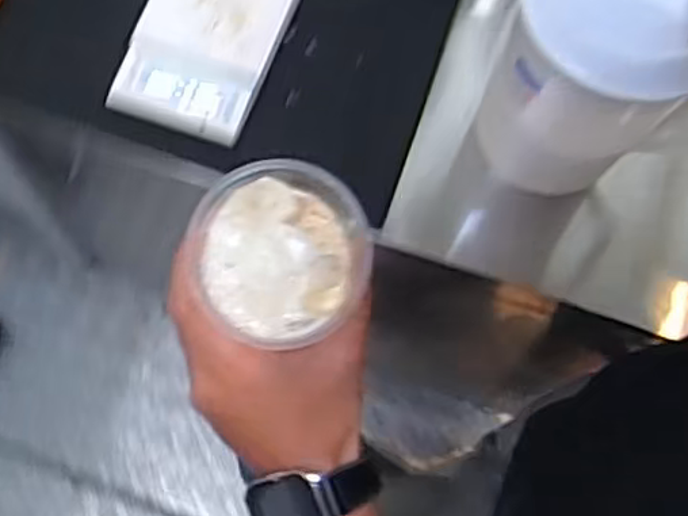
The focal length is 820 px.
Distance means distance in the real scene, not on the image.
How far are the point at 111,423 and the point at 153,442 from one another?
0.085 m

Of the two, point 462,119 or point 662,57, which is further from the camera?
point 462,119

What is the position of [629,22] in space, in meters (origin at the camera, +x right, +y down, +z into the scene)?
(0.198, -0.164, 0.574)

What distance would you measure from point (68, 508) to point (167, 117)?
93.9 cm

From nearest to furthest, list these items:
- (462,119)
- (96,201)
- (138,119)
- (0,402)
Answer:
(138,119) < (462,119) < (96,201) < (0,402)

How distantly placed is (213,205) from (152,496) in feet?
3.822

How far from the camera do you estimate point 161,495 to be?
1.462 meters

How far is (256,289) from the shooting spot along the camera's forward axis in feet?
1.359

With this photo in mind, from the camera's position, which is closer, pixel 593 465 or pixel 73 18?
pixel 593 465

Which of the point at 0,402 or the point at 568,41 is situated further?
the point at 0,402

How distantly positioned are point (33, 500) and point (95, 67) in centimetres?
91.2

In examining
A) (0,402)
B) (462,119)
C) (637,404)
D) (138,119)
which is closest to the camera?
(637,404)

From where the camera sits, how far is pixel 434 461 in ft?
4.861

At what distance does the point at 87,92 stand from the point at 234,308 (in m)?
0.520

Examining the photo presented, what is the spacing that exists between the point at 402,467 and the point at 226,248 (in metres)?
1.137

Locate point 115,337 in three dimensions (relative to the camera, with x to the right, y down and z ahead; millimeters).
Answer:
(-425, 149, 1506)

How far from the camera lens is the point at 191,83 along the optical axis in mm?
773

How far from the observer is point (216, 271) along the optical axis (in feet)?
1.357

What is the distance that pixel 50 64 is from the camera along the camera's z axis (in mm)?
838

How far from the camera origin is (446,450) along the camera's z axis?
1.491 metres

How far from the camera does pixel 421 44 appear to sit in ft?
2.758

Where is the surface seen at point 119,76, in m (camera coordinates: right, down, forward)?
(-0.215, -0.174, 0.767)

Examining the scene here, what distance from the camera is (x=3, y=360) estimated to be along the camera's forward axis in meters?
1.446
